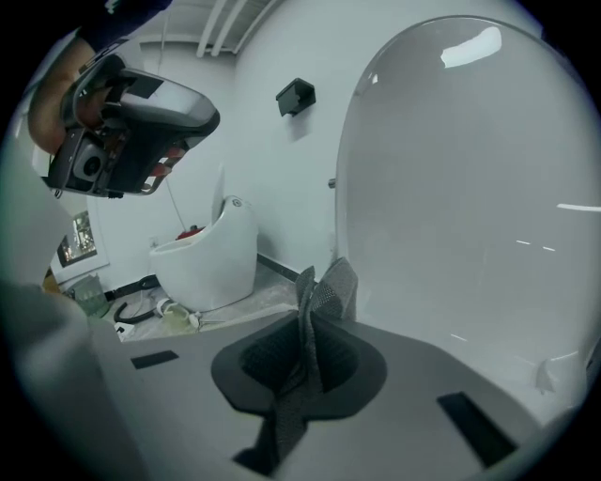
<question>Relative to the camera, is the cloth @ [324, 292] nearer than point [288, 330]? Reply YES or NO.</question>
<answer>NO.</answer>
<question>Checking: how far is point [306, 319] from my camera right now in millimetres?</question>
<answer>97mm.</answer>
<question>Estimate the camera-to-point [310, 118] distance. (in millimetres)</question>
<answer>575mm.</answer>
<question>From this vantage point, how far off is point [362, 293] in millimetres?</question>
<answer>166mm.</answer>
